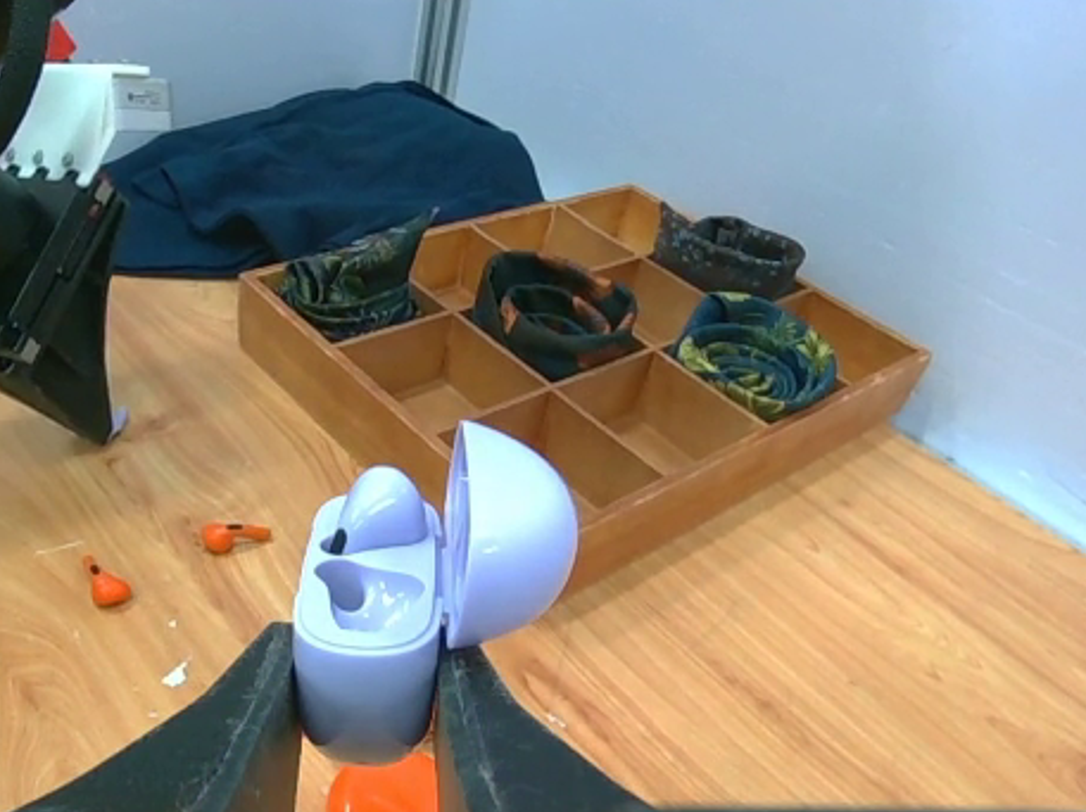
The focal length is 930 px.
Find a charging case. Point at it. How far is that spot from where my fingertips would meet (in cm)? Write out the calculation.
Where the fingertips would meet: pixel (368, 649), depth ≈ 14.9 cm
Charging case: pixel (376, 611), depth ≈ 13.0 cm
Forward = object depth − fingertip depth = 13.0 − 14.9 = -1.9 cm
Right of the fingertips ≈ 0.2 cm
Down from the fingertips ≈ -0.8 cm
Total distance = √(forward² + right² + down²) = √((-1.9)² + 0.2² + (-0.8)²) = 2.1 cm
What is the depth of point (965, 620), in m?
0.472
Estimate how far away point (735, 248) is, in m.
0.641
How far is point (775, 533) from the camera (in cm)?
50.4
